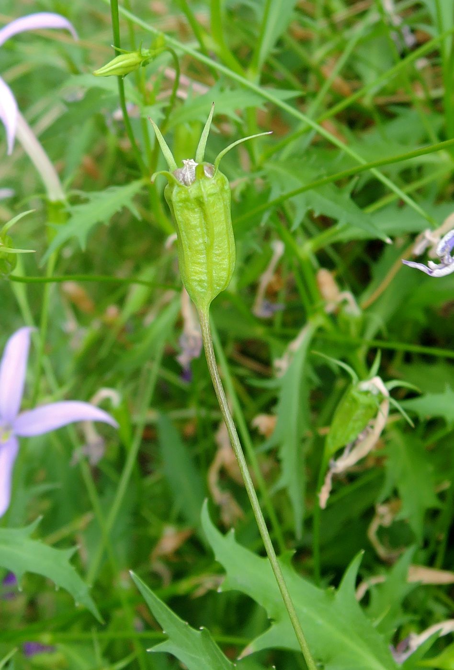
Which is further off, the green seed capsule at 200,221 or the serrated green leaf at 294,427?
the serrated green leaf
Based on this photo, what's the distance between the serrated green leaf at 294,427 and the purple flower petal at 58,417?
3.6cm
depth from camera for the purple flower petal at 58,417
15.1cm
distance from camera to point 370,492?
17.1cm
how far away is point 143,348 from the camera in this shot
17.0cm
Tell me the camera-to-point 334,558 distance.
17.2cm
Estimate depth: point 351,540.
17.2cm
